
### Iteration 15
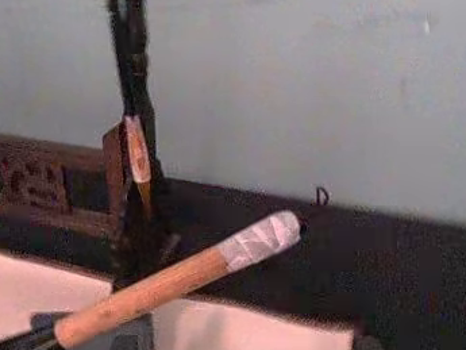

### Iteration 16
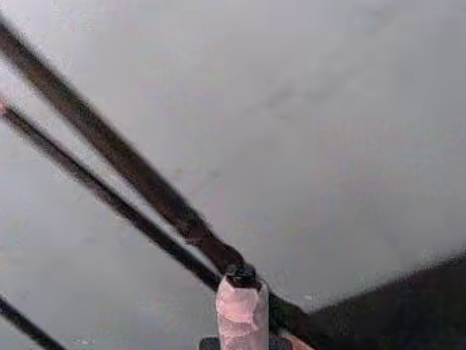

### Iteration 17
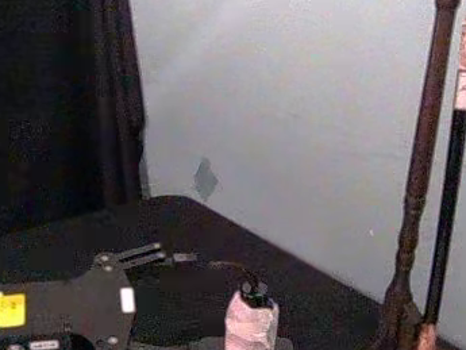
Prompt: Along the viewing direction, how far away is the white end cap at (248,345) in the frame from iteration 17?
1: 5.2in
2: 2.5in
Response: 1

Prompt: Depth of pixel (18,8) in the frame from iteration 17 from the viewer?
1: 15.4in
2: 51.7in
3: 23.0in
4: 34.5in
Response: 4

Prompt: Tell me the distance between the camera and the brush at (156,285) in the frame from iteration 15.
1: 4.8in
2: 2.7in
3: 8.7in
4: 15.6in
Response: 3

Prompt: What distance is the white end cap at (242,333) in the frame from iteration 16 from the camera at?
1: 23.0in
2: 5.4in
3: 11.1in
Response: 2

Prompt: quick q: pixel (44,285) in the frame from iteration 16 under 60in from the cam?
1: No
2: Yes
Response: 2

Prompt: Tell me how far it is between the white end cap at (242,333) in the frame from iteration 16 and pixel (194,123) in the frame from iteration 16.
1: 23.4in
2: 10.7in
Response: 2

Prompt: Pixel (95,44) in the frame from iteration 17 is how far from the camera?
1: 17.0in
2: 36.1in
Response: 2

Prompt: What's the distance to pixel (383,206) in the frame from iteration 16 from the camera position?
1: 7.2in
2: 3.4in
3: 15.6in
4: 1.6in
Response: 3

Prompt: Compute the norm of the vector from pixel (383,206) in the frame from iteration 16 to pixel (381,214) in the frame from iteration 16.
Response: 0.3in

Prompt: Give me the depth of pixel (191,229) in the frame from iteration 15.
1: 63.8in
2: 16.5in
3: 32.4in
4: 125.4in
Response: 2

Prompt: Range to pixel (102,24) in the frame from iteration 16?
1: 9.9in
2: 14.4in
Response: 2

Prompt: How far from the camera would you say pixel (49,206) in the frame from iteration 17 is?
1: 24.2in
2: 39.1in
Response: 2

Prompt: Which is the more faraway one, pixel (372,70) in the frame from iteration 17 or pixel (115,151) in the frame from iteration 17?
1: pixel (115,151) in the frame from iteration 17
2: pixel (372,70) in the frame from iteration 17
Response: 1

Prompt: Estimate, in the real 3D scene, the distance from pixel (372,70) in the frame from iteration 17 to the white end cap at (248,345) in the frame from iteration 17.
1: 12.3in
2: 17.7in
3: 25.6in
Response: 2

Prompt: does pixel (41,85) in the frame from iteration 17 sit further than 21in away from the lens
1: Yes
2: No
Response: 1

